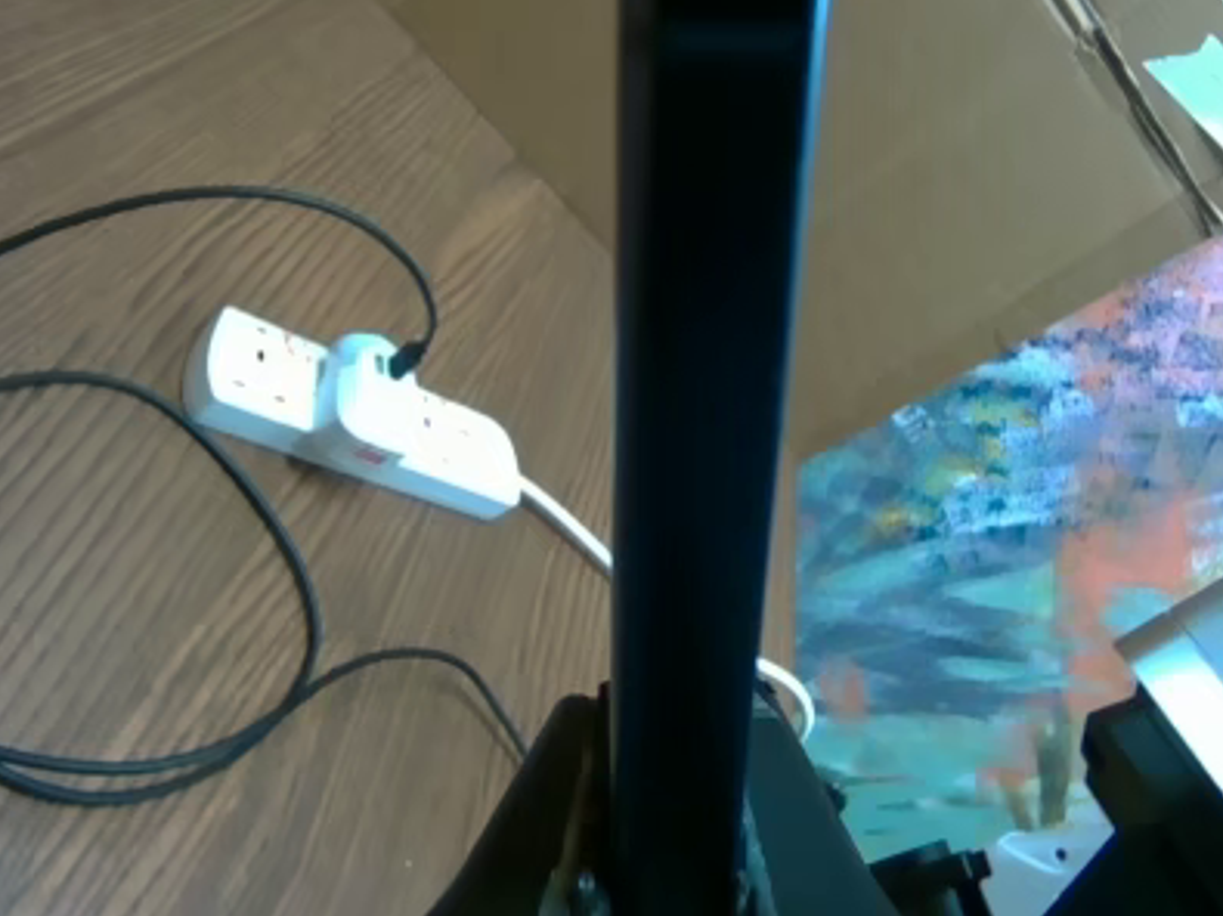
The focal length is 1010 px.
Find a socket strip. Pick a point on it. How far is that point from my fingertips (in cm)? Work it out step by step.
Where the fingertips would meet: at (621, 747), depth ≈ 9.5 cm
Socket strip: at (274, 391), depth ≈ 50.3 cm
Forward = object depth − fingertip depth = 50.3 − 9.5 = 40.8 cm
Right of the fingertips ≈ -17.8 cm
Down from the fingertips ≈ -3.4 cm
Straight-line distance = √(forward² + right² + down²) = √(40.8² + (-17.8)² + (-3.4)²) = 44.6 cm
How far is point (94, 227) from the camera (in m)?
0.50
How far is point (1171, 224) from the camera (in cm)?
89.0
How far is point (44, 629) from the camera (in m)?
0.38
